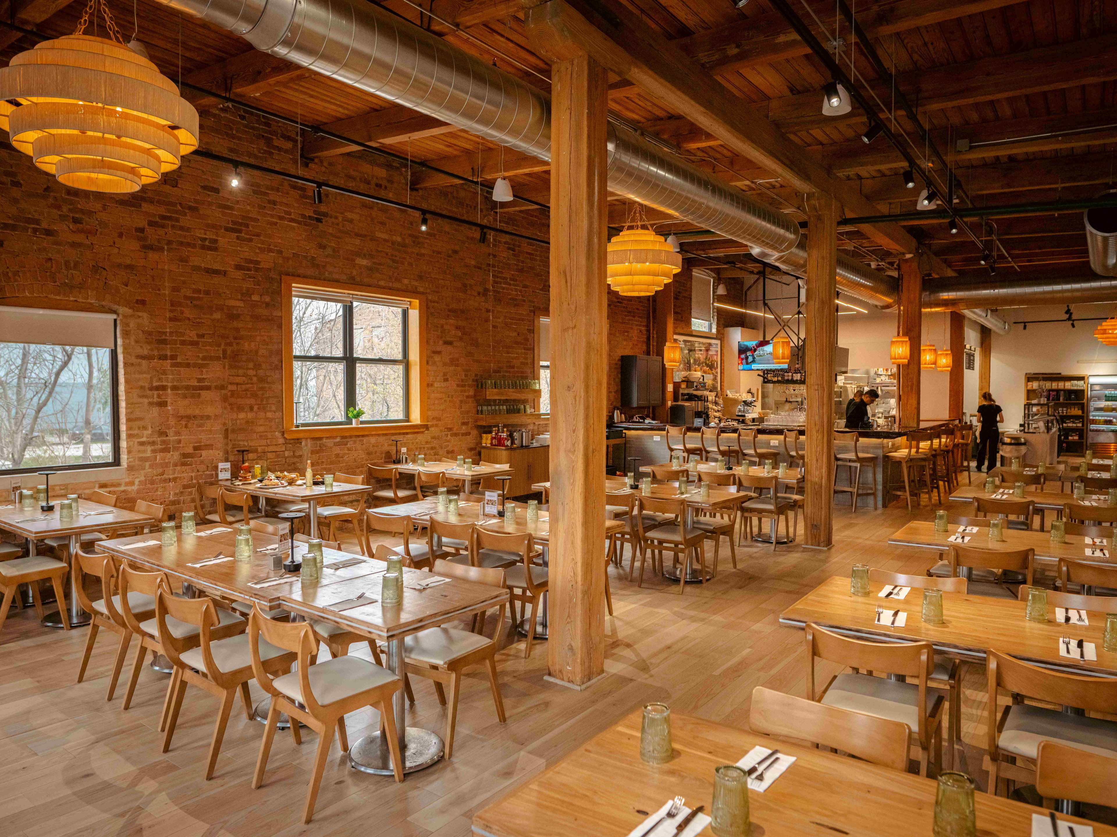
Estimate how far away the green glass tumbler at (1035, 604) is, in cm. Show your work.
Edge pixels: (1038, 587), (1036, 621)
Actual size ≈ 15.1 cm
Apparent size = sqrt((1038 - 1036)^2 + (621 - 587)^2) = 34 px
Focal length ≈ 730 px
Depth = focal length * actual size / apparent size = 730 * 15.1 / 34 = 324.2 cm
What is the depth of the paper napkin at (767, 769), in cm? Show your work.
Edge pixels: (747, 786), (782, 752)
Actual size ≈ 13.2 cm
Apparent size = sqrt((782 - 747)^2 + (786 - 752)^2) = 49 px
Depth = focal length * actual size / apparent size = 730 * 13.2 / 49 = 196.7 cm
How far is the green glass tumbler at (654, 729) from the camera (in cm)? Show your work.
Edge pixels: (656, 702), (656, 763)
Actual size ≈ 16.9 cm
Apparent size = 763 - 702 = 61 px
Depth = focal length * actual size / apparent size = 730 * 16.9 / 61 = 202.2 cm
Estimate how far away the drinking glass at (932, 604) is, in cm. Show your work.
Edge pixels: (932, 588), (932, 625)
Actual size ≈ 16.2 cm
Apparent size = 625 - 588 = 37 px
Depth = focal length * actual size / apparent size = 730 * 16.2 / 37 = 319.6 cm
